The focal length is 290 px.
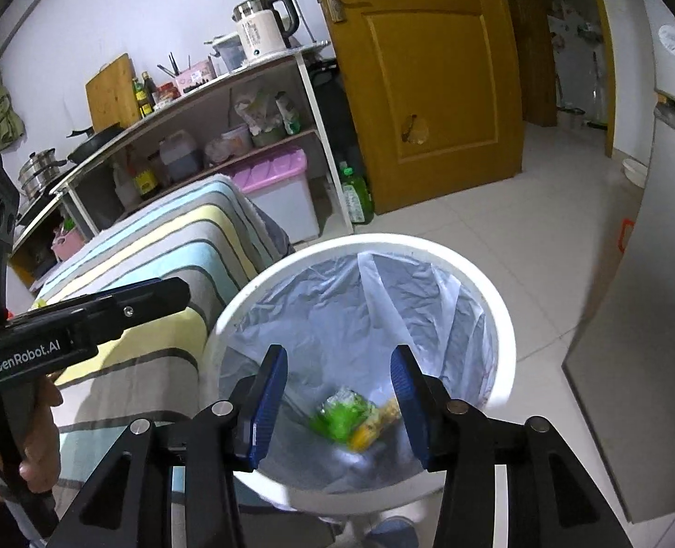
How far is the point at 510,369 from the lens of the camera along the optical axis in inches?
5.68

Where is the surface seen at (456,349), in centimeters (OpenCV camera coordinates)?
(11.4, 7.1, 25.1)

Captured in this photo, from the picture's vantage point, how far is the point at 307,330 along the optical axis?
12.45 inches

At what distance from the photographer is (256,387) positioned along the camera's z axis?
3.51 inches

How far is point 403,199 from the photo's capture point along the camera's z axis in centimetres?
115.8

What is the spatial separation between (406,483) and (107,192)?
1506 millimetres

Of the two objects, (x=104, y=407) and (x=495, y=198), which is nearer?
(x=104, y=407)

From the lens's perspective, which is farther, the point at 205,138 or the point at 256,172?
the point at 205,138

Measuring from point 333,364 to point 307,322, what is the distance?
0.07 metres

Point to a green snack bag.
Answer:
(341, 416)

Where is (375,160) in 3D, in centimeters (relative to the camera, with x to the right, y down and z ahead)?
(14.5, -43.5, 103.4)

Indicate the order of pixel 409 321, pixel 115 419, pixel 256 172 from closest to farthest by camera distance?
pixel 115 419 → pixel 409 321 → pixel 256 172

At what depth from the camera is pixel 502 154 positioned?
3.634 ft

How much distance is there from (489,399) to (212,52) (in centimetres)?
129.8

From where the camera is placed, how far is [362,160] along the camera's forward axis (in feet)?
3.54

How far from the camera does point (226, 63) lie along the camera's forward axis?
2.644ft

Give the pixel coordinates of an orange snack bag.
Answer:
(376, 427)

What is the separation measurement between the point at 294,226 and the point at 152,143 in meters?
0.82

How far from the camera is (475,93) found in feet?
2.99
